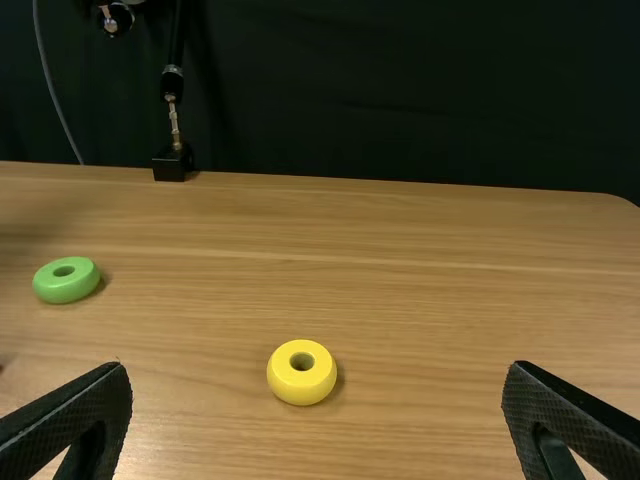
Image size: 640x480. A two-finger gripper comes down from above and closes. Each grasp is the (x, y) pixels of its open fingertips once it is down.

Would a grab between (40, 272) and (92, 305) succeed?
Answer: Yes

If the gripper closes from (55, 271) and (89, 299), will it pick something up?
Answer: Yes

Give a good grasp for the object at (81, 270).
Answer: [[22, 300], [112, 272]]

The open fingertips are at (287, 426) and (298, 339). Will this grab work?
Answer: Yes

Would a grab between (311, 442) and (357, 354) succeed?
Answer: No

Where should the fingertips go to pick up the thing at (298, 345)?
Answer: [[252, 378], [351, 381]]

